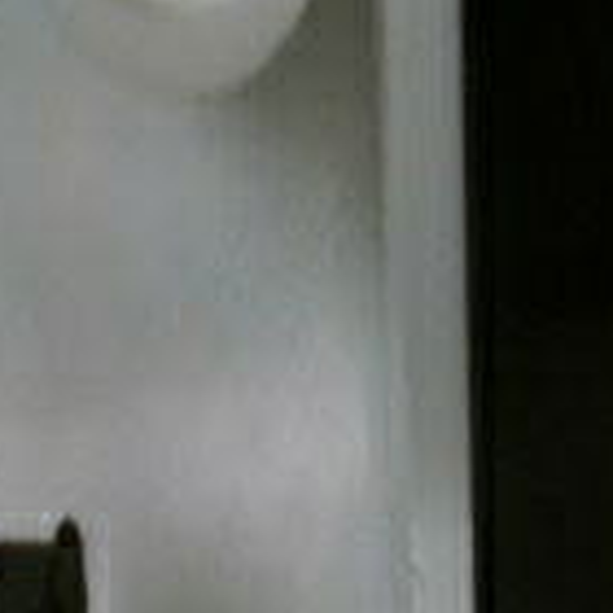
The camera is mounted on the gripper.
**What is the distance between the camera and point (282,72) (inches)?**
3.7 inches

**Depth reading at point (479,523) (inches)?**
3.8 inches

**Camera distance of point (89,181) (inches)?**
3.8 inches

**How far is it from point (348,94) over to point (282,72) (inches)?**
0.4 inches

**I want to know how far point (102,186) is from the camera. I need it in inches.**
3.9 inches

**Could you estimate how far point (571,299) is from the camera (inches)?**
3.5 inches

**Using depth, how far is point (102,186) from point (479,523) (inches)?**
2.3 inches

